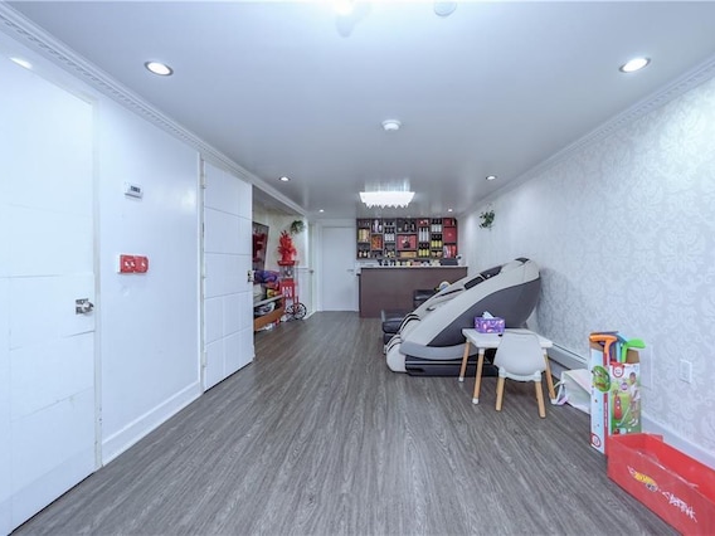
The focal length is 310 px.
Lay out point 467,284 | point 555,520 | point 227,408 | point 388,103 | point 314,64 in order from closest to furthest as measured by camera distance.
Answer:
1. point 555,520
2. point 314,64
3. point 388,103
4. point 227,408
5. point 467,284

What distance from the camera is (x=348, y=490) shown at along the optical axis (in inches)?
65.9

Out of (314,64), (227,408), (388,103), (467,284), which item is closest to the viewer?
(314,64)

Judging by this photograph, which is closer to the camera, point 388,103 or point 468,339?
point 388,103

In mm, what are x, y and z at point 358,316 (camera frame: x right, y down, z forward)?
(32, 1150, 7385)

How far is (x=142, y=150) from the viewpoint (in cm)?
231

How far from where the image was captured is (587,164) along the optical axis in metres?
2.83

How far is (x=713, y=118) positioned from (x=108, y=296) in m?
3.78

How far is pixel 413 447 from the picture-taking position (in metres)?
2.06

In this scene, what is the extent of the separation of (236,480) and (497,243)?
4.86m

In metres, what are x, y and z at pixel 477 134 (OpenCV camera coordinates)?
(1.08, -1.20, 2.75)

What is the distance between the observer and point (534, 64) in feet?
5.76

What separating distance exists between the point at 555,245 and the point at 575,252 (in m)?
0.39

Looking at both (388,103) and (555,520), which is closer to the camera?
(555,520)

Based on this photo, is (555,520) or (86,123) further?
(86,123)

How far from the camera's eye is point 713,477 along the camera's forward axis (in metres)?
1.51

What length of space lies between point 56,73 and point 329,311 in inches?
271

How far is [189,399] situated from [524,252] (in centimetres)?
428

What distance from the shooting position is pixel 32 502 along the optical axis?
5.15 ft

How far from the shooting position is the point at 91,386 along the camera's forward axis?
1888mm

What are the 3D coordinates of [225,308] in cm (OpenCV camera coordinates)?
(-141, 44, 340)

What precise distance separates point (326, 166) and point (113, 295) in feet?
8.04

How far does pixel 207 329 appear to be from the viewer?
10.1ft
